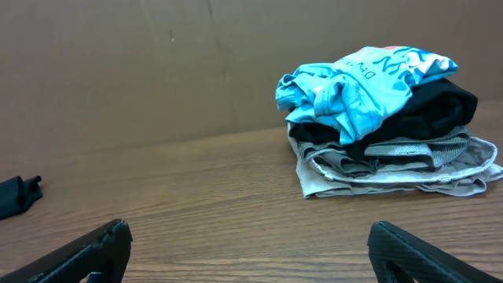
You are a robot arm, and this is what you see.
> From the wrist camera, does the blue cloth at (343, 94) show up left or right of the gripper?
Right.
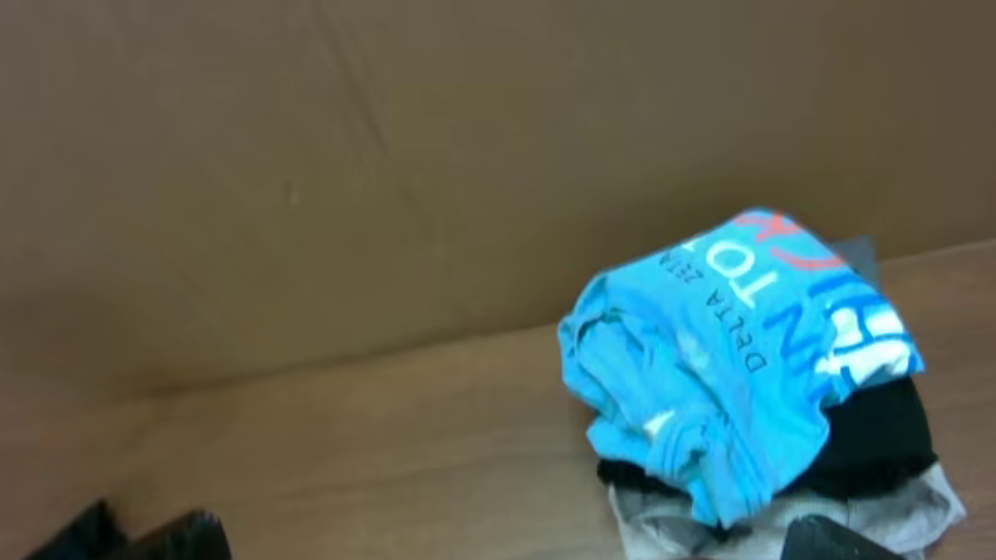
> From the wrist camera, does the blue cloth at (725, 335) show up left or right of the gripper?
Right.
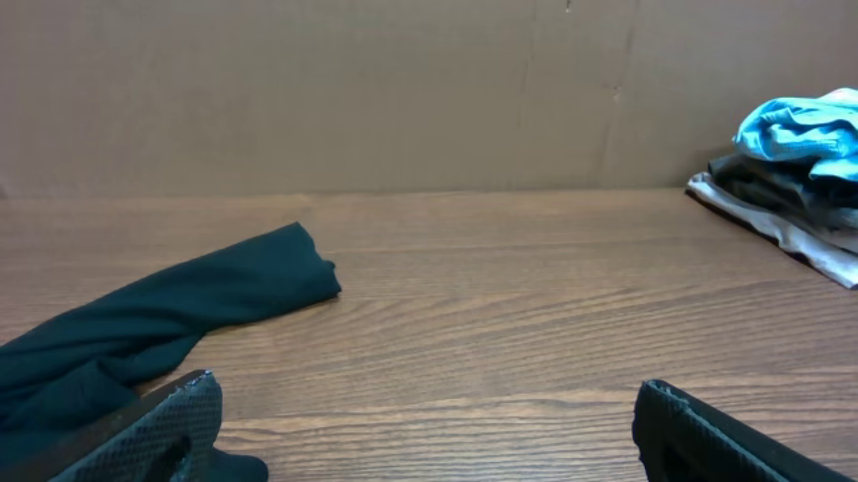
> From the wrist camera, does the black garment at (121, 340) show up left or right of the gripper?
Left.
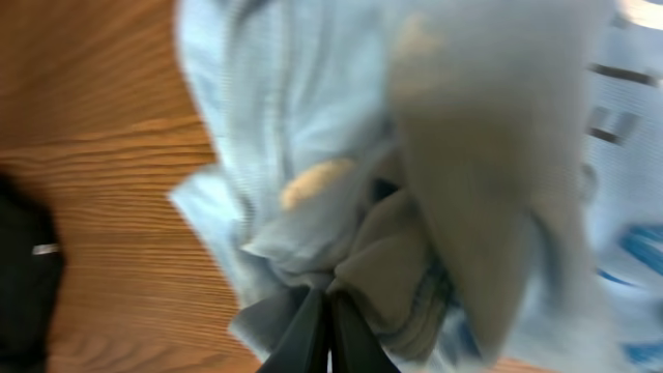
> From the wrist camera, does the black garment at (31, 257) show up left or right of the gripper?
Left.
